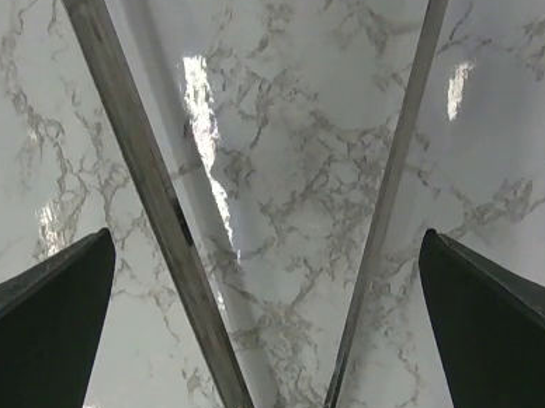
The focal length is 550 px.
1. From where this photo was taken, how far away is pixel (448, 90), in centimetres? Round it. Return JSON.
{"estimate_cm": 17}
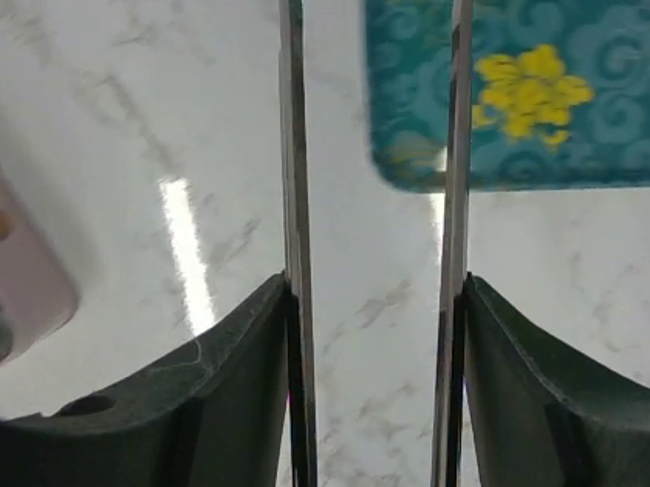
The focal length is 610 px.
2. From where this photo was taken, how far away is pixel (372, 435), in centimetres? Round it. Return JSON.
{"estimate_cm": 37}
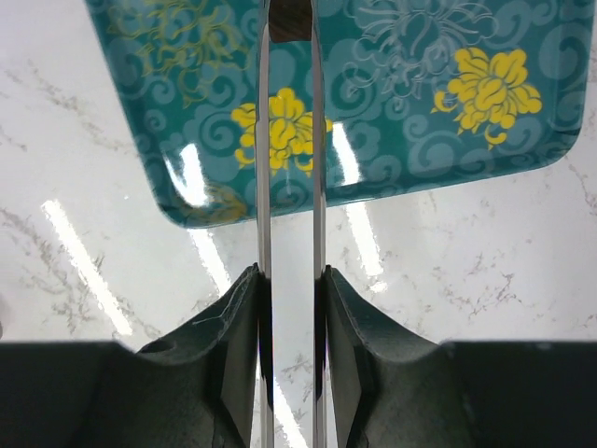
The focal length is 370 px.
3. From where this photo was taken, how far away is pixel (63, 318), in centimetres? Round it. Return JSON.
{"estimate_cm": 29}
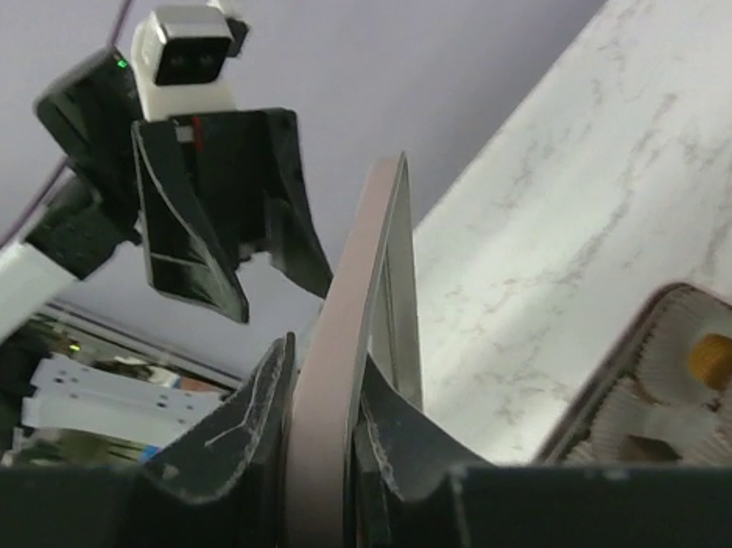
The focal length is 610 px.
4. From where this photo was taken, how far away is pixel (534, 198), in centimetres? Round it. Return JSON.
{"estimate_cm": 59}
